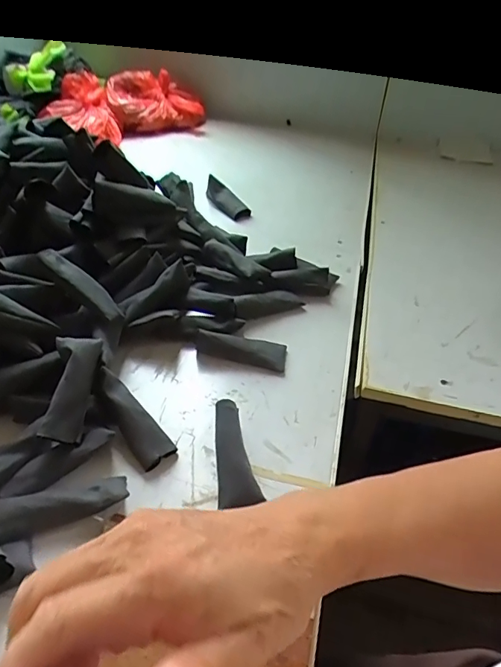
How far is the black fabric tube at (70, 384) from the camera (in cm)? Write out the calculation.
Opposite edges: (80, 338), (59, 442)
True span ≈ 9.9 cm
Apparent span = √((80 - 59)² + (442 - 338)²) = 106 px
Focal length ≈ 470 px
Depth = focal length × true span / apparent span = 470 × 9.9 / 106 = 43.9 cm
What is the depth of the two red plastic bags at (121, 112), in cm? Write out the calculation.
Opposite edges: (39, 113), (205, 111)
True span ≈ 36.6 cm
Apparent span = √((205 - 39)² + (113 - 111)²) = 166 px
Depth = focal length × true span / apparent span = 470 × 36.6 / 166 = 103.6 cm
